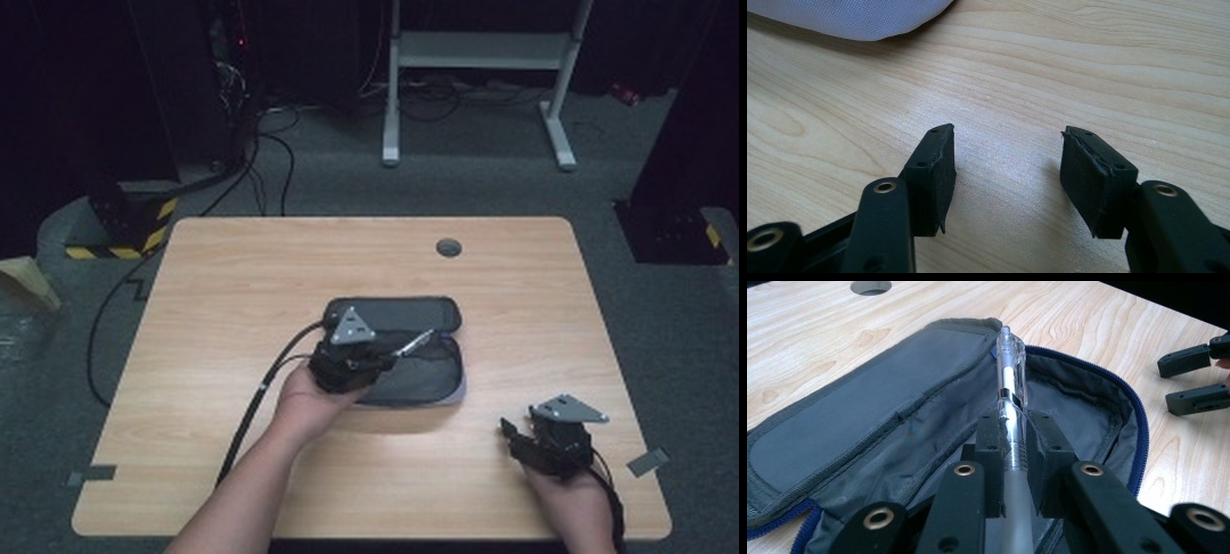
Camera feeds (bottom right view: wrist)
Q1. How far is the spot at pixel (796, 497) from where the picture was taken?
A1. ~12.2cm.

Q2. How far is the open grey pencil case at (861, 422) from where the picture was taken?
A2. ~15.4cm.

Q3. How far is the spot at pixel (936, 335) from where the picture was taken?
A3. ~22.4cm.

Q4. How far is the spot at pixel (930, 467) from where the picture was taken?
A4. ~16.5cm.

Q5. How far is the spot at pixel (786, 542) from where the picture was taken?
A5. ~14.3cm.

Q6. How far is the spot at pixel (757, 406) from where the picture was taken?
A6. ~19.6cm.

